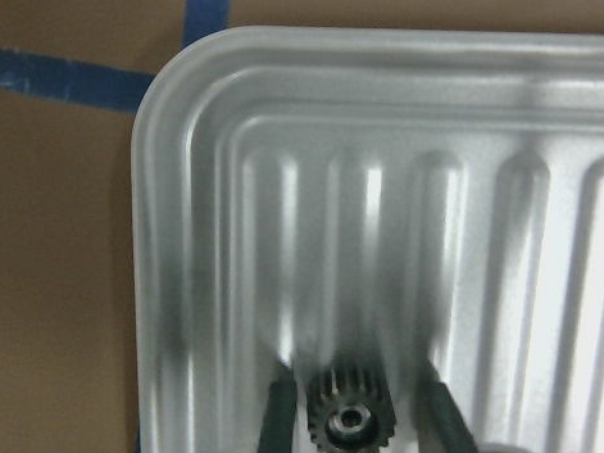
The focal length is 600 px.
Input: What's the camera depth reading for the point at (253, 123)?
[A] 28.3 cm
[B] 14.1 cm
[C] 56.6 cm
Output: B
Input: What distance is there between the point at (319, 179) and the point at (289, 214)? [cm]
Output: 1.2 cm
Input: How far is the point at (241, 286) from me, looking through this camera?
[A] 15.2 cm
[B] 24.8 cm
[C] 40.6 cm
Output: A
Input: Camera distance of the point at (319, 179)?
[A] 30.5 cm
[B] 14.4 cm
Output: B
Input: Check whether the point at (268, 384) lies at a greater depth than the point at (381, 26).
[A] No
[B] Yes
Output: B
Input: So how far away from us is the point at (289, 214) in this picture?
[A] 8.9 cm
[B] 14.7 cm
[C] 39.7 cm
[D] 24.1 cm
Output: B
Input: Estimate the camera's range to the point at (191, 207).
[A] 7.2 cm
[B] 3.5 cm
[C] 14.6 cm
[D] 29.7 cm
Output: C
